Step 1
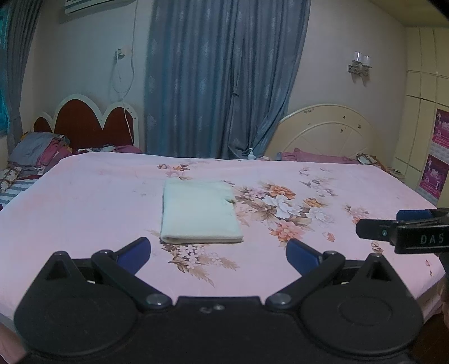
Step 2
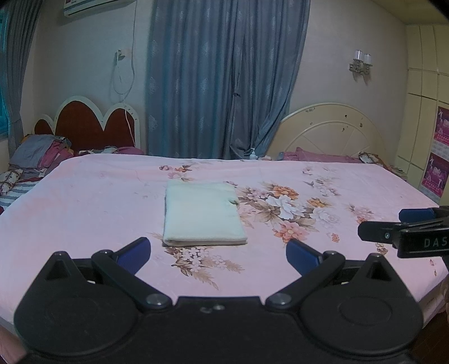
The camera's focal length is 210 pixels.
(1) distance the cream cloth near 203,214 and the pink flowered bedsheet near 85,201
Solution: 0.36 m
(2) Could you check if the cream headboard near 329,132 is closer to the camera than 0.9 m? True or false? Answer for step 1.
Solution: false
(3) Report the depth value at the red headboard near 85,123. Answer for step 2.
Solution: 1.69 m
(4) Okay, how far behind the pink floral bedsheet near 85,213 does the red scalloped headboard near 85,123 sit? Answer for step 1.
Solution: 1.21 m
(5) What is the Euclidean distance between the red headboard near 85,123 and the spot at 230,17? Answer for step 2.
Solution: 1.72 m
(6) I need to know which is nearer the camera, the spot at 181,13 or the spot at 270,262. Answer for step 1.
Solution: the spot at 270,262
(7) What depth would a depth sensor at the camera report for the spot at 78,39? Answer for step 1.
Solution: 1.33 m
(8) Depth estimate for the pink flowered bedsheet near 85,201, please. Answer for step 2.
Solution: 0.52 m
